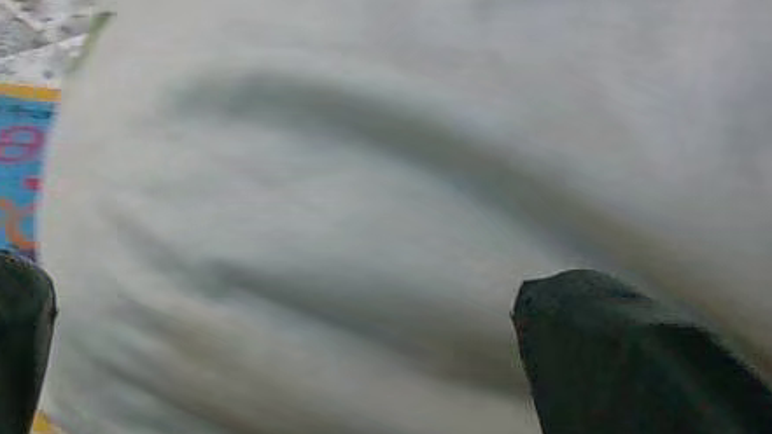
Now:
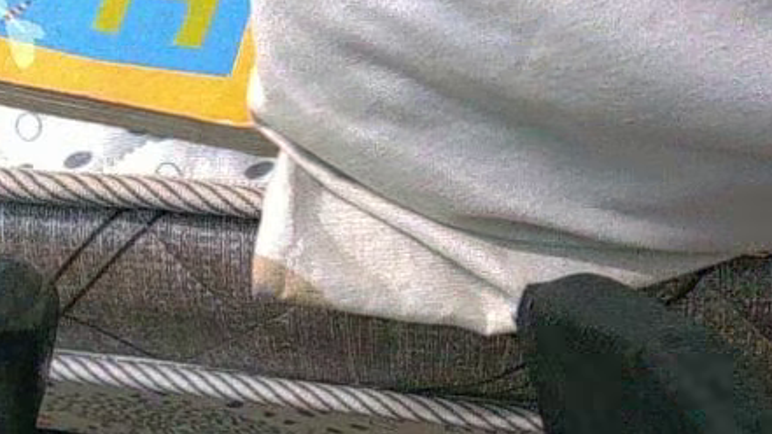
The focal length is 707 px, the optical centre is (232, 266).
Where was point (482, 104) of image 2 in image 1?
[214, 428]
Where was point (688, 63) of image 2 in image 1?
[340, 412]
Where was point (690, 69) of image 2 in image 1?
[342, 416]
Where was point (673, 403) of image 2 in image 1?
on the gripper
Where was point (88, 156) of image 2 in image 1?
out of view
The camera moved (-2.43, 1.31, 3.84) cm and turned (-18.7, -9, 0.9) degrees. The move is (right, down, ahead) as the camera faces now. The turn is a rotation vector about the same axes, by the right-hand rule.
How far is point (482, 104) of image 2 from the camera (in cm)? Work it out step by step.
Same point in image 1: (214, 428)
Lens distortion: small
With the camera's turn undone = (214, 428) rotated by (18.7, 9, -0.9) degrees = (327, 194)
Shift in x = 327 − 482 = -155 px
Pixels from centre = 327 − 232 = 95 px
Depth = (focal length × move right − pixels from centre × move ahead) / shift = (707 × (-2.43) − 95 × 3.84) / (-155) = (-1718.01 − 364.8) / (-155) = -2082.81 / (-155) = 13.4 cm
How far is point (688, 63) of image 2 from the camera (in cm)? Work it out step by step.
Same point in image 1: (340, 412)
Lens distortion: small
With the camera's turn undone = (340, 412) rotated by (18.7, 9, -0.9) degrees = (457, 177)
Shift in x = 457 − 688 = -231 px
Pixels from centre = 457 − 232 = 225 px
Depth = (focal length × move right − pixels from centre × move ahead) / shift = (707 × (-2.43) − 225 × 3.84) / (-231) = (-1718.01 − 864) / (-231) = -2582.01 / (-231) = 11.2 cm
